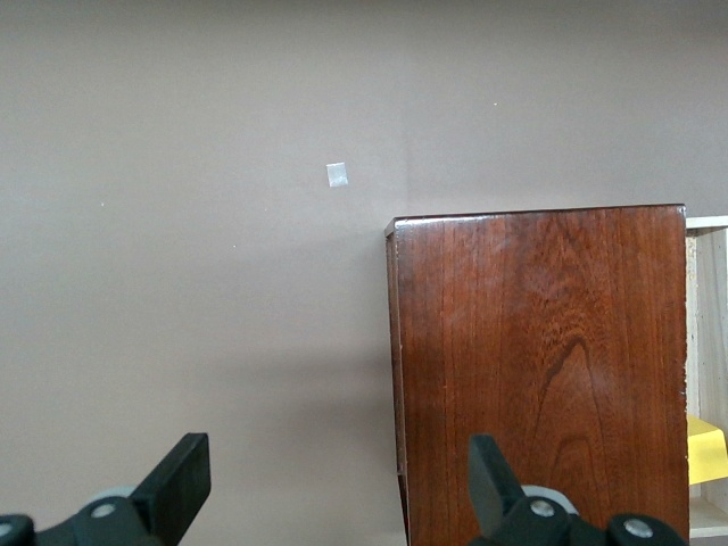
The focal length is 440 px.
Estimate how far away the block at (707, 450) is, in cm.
42.5
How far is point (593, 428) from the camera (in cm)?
39.3
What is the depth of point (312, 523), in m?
0.61
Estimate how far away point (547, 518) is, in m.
0.10
